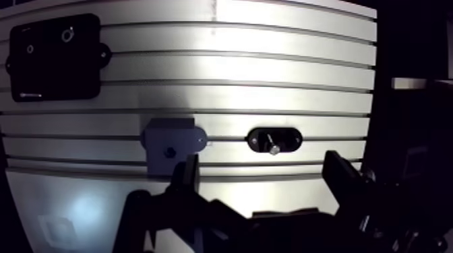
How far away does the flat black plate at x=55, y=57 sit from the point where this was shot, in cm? roughly 39.1 cm
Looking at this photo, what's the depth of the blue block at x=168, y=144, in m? roughly 0.385 m
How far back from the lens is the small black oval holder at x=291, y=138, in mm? roughly 442 mm
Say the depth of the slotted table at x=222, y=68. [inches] roughly 16.9 in
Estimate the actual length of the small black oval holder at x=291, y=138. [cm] roughly 10.3 cm
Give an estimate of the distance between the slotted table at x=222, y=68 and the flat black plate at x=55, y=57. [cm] roughly 30.7 cm
